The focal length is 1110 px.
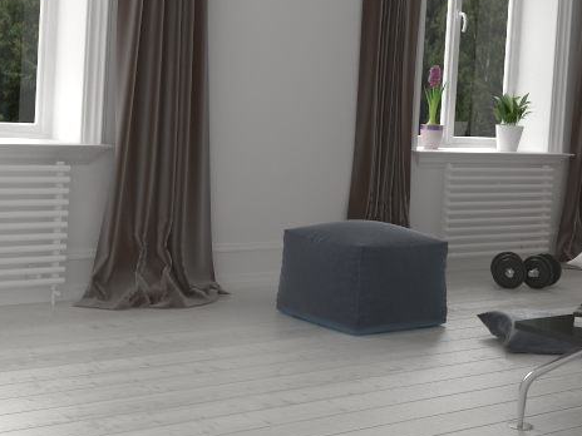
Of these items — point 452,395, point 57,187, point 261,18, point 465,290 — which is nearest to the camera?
point 452,395

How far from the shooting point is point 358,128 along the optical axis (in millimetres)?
5741

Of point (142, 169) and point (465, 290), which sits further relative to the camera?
point (465, 290)

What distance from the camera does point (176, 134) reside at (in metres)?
4.88

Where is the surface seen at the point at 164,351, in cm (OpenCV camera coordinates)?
(-45, 48, 403)

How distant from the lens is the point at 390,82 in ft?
19.0

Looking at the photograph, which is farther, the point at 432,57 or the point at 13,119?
the point at 432,57

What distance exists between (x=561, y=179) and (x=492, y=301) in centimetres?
169

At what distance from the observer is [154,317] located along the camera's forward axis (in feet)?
15.1

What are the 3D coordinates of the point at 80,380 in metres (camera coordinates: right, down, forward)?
(-0.67, 0.51, 3.59)

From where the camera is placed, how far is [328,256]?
14.8 ft

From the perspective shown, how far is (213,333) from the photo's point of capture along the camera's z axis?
4.36 m

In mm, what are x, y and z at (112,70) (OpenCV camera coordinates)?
(-785, -647, 4851)

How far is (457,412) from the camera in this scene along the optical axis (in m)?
3.47

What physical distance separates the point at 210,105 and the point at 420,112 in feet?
5.79

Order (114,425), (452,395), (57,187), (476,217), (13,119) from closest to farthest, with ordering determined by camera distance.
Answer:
(114,425) < (452,395) < (57,187) < (13,119) < (476,217)

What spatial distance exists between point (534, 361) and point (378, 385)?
2.59ft

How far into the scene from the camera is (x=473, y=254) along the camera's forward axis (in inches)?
247

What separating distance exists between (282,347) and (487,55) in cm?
326

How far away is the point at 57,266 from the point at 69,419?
63.8 inches

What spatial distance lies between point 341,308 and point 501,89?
294 centimetres

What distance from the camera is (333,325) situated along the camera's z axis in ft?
14.9

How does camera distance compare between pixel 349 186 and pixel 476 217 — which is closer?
pixel 349 186
